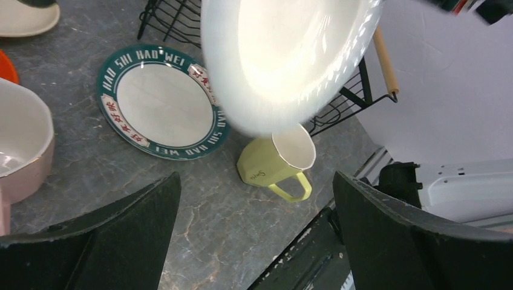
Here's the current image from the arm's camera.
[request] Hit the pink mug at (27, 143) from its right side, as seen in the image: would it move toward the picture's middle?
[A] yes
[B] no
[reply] [B]
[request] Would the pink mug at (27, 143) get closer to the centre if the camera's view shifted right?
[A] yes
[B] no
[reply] [B]
